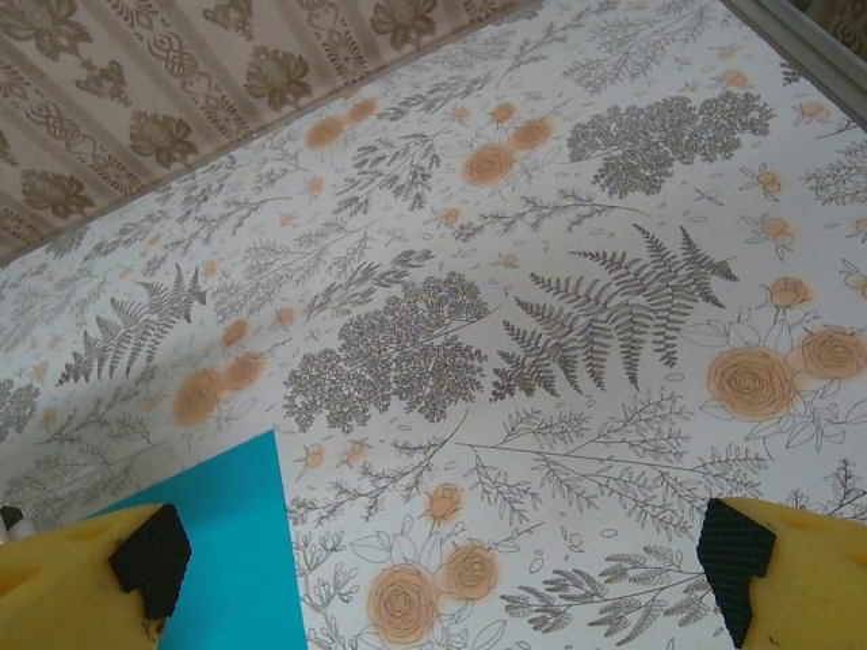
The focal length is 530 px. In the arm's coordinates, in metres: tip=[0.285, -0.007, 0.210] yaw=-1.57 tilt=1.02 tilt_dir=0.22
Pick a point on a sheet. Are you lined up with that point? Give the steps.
Sheet: at (224, 542)
Going straight down, the gripper lands at: (582, 598)
Gap right in the image ~ -0.216 m
Gap up in the image ~ 0.040 m
Image right, in the arm's axes = (cos(yaw), sin(yaw)) = (cos(-1.57), sin(-1.57)) = (0.001, -1.000)
Image up, in the arm's axes = (-sin(yaw), cos(yaw)) = (1.000, 0.001)
Move = gap right * image right + gap up * image up = -0.216 * (0.001, -1.000) + 0.040 * (1.000, 0.001) = (0.040, 0.216) m
New position = tip + move = (0.285, -0.007) + (0.040, 0.216) = (0.325, 0.209) m
Distance to move = sqrt(0.040**2 + 0.216**2) = 0.220 m
Lined up (within 0.02 m)? 0.220 >= 0.02, so no
